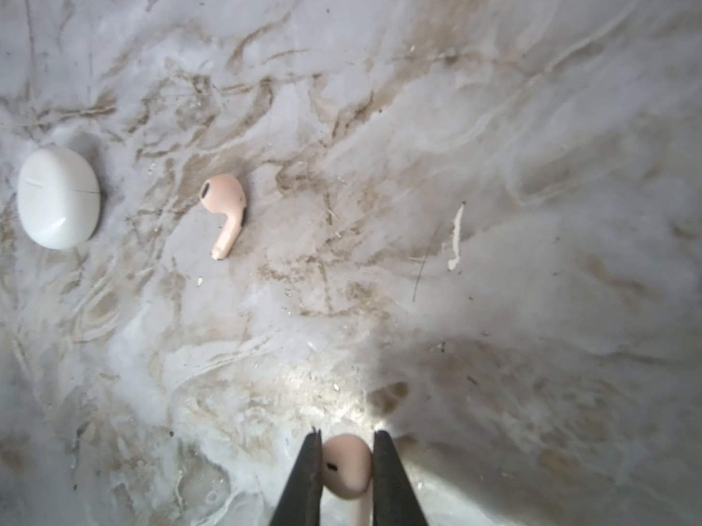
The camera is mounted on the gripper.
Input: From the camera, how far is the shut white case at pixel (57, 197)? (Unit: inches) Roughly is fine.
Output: 6
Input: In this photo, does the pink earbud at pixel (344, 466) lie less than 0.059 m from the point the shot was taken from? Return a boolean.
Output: false
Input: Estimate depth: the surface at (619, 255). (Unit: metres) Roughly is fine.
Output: 0.08
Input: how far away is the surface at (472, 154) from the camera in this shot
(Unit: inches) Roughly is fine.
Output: 4
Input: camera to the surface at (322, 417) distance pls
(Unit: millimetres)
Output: 121
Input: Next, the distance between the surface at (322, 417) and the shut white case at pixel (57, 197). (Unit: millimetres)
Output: 162
